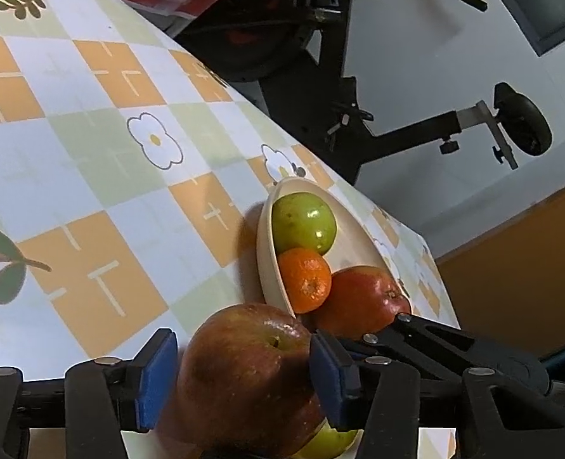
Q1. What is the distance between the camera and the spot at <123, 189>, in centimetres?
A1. 22.8 cm.

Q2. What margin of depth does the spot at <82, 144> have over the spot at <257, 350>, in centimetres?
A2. 6.2 cm.

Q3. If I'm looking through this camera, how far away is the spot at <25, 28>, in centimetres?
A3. 21.8 cm.

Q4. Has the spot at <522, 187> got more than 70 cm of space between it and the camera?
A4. Yep.

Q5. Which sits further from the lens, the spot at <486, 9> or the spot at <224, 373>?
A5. The spot at <486, 9>.

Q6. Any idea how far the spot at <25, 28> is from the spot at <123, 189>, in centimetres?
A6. 11.1 cm.

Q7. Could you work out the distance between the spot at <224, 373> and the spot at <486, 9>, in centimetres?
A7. 143.5 cm.

